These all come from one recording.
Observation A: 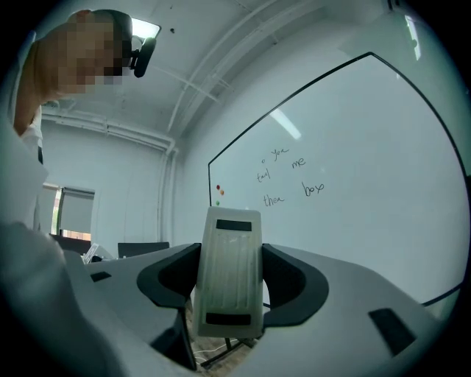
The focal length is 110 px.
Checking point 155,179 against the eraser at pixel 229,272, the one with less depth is the eraser at pixel 229,272.
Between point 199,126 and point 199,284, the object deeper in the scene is point 199,126.
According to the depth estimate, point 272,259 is 7.9 centimetres from the camera.
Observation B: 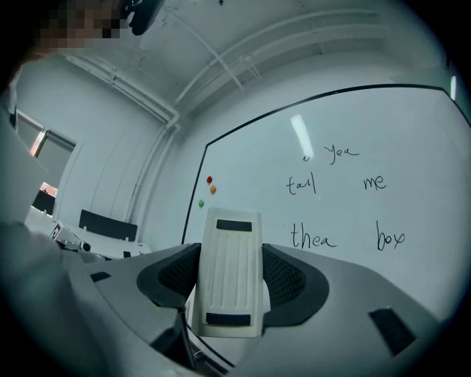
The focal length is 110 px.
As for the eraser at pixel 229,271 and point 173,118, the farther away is point 173,118.
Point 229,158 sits 42.9 centimetres from the camera.
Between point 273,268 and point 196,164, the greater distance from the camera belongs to point 196,164.
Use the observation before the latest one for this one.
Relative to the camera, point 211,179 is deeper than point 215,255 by 72.1 centimetres.
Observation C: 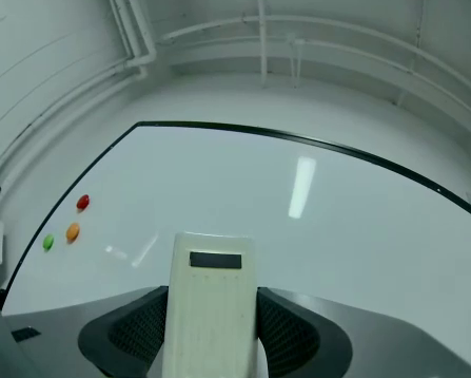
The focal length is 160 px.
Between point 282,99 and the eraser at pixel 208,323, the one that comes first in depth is the eraser at pixel 208,323.
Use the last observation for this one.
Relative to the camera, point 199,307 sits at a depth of 7.0 centimetres.
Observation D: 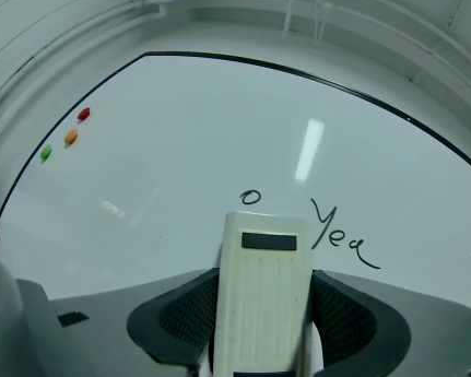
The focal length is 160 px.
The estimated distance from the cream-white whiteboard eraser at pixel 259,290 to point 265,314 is 1.3 centimetres.
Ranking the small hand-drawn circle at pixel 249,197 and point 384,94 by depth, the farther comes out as point 384,94.
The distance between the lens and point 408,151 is 13.5 centimetres.
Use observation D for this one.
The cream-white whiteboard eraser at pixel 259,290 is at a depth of 7.9 centimetres.
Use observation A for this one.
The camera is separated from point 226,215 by 10.6 centimetres.
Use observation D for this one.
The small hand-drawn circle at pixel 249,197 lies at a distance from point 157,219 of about 8.1 centimetres.
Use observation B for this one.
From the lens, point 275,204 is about 25.4 centimetres away.
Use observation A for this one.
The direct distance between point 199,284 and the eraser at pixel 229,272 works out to 3.1 centimetres.
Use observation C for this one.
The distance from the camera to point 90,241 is 16.1 centimetres.
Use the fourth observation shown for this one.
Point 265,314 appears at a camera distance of 7.3 centimetres.
